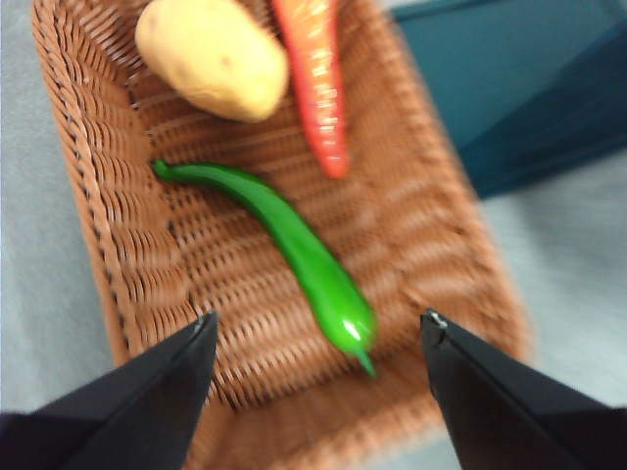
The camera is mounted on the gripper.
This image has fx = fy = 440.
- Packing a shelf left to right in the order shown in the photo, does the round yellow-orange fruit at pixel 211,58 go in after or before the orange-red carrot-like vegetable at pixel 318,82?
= before
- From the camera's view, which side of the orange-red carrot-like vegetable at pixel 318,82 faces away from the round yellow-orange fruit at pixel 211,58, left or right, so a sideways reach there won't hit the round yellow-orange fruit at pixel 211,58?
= right
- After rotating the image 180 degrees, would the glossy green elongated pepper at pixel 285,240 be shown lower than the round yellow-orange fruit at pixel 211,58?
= no
